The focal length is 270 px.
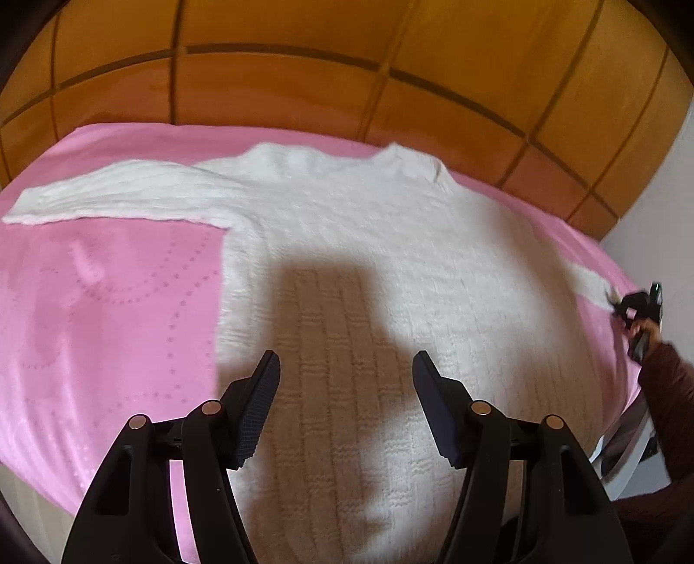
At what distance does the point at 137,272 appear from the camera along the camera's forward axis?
0.548ft

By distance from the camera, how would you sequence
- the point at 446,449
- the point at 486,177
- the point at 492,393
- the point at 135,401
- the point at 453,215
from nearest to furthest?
the point at 446,449 → the point at 135,401 → the point at 492,393 → the point at 453,215 → the point at 486,177

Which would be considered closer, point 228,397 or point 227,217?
point 228,397

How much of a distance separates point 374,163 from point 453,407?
0.323 meters

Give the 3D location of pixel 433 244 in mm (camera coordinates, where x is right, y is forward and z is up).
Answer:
(89, 263, 48)

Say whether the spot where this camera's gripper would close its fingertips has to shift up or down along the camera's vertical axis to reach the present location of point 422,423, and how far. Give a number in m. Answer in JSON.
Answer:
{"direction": "down", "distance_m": 0.051}

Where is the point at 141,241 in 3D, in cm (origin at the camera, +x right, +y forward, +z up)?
(-18.4, 18.4, 4.5)

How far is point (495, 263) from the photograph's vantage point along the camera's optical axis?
0.278 metres

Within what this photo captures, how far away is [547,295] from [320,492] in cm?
34.3

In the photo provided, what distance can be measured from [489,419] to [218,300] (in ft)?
0.582

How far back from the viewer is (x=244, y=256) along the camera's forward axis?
18.8 centimetres

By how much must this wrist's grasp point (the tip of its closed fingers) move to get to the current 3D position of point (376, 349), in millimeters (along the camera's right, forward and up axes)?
(20, 49, -5)

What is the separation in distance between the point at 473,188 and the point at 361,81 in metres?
0.291

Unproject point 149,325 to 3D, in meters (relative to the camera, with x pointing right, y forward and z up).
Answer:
(-0.138, 0.149, -0.024)

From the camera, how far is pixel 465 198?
13.90 inches

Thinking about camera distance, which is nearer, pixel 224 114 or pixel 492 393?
pixel 492 393

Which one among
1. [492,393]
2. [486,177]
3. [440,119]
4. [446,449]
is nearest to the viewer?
[446,449]

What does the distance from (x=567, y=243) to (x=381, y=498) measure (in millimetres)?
696

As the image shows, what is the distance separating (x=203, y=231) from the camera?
8.22 inches

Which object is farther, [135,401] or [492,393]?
[492,393]

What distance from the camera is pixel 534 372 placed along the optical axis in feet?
0.667

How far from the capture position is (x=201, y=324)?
0.534 ft

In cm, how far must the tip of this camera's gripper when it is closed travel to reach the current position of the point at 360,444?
5.7

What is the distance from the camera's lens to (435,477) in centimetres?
13.5

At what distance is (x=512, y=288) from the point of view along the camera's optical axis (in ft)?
0.859

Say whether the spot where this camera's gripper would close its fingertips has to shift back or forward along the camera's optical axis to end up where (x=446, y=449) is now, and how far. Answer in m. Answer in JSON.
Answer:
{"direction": "back", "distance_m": 0.060}

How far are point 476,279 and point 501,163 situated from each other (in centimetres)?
39.8
